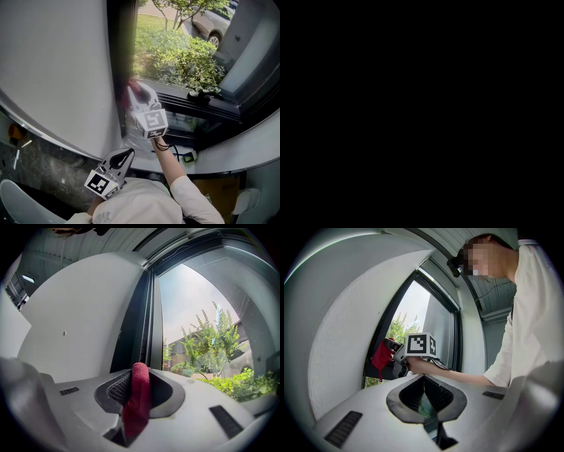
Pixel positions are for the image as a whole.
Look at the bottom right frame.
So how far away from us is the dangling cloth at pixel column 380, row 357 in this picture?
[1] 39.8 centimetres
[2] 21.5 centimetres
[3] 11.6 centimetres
2
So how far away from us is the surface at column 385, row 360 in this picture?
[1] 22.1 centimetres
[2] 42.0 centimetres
1
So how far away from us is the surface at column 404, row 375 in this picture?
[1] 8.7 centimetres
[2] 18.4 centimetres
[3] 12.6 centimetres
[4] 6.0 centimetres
2
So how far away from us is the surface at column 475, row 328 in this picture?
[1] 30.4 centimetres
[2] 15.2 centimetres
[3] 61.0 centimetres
3
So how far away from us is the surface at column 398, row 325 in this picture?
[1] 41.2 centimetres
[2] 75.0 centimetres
1
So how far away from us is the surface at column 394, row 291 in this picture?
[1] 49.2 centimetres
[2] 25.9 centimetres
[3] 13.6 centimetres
2
